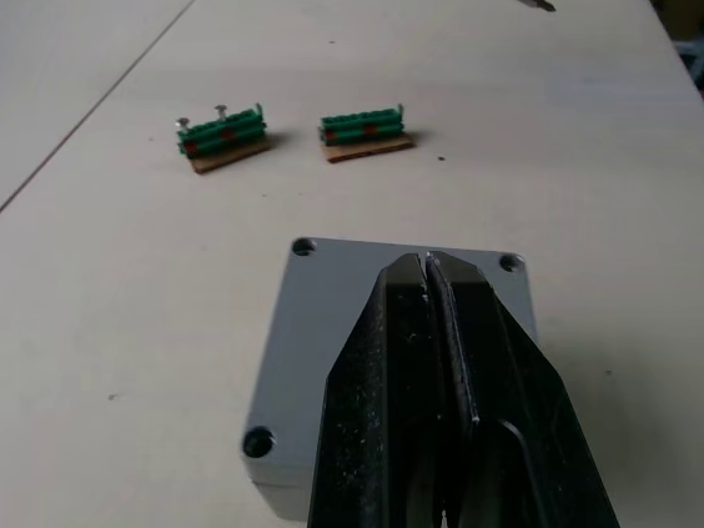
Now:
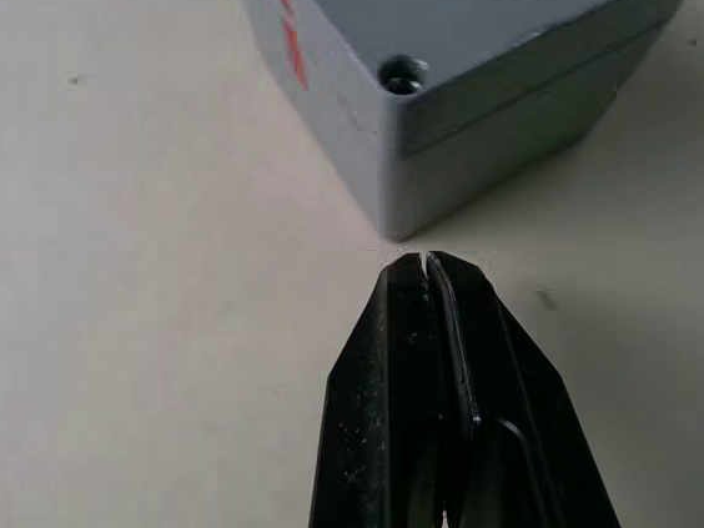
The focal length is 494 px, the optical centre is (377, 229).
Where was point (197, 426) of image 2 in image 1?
out of view
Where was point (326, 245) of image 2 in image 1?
out of view
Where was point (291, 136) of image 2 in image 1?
hidden
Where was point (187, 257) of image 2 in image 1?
out of view
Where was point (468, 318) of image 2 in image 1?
on the gripper
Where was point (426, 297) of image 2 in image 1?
on the gripper
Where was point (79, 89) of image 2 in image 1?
[124, 388]
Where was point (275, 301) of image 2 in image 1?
out of view
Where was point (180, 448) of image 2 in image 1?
out of view
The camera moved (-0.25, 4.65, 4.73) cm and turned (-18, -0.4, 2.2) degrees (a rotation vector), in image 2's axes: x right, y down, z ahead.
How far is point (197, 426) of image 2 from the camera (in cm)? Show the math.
In image 1: out of view, so can't triangulate
Estimated depth ≈ 11.1 cm
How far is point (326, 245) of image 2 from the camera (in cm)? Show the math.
In image 1: out of view, so can't triangulate
Estimated depth ≈ 12.8 cm
